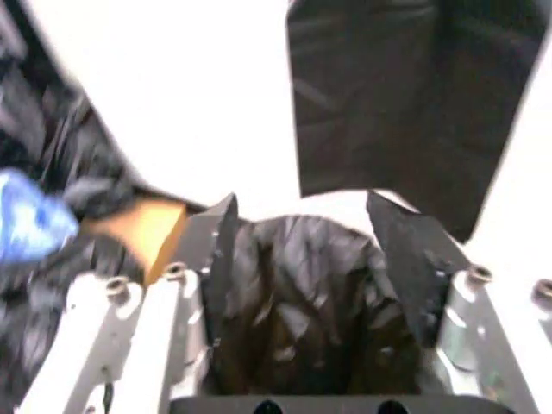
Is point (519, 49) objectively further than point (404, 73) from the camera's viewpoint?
No

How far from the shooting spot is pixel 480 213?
399mm

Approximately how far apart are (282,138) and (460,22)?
330 mm

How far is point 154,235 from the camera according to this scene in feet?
2.367

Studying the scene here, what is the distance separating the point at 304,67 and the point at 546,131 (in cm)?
32.9

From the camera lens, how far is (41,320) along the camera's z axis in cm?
53.6

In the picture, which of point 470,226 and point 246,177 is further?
point 246,177

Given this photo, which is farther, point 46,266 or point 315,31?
point 46,266

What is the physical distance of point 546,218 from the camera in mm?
422

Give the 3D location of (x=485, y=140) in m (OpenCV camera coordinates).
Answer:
(0.268, -0.066, 0.349)

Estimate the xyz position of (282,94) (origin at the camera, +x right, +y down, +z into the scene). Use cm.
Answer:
(1.8, -16.0, 51.8)

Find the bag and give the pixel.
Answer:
(303,293)

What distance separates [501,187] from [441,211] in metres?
0.093

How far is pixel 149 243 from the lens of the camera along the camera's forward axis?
2.318 ft

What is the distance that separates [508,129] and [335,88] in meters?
0.218

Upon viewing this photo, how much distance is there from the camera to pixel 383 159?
467mm

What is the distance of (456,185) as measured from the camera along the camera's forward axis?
0.403 meters

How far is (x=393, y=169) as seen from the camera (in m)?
0.468
